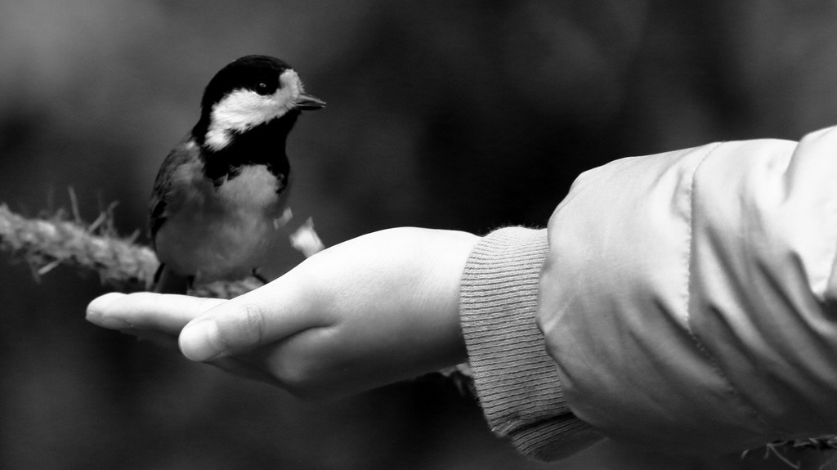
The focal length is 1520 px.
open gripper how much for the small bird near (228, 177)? 4.8 centimetres
